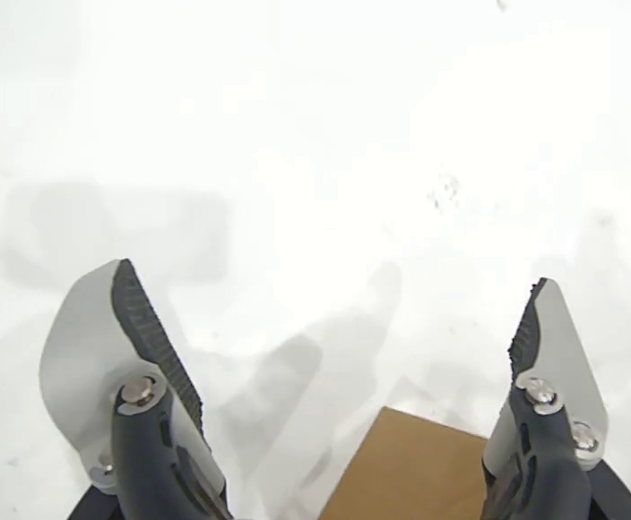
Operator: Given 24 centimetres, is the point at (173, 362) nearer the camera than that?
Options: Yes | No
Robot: Yes
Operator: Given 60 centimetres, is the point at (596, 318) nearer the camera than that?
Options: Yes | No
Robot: Yes
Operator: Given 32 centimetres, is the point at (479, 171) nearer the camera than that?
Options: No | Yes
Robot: Yes
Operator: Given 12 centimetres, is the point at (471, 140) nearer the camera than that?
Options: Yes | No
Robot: No
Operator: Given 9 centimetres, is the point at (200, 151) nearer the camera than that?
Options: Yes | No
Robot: No
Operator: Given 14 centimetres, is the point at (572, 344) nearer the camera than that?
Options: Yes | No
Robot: Yes
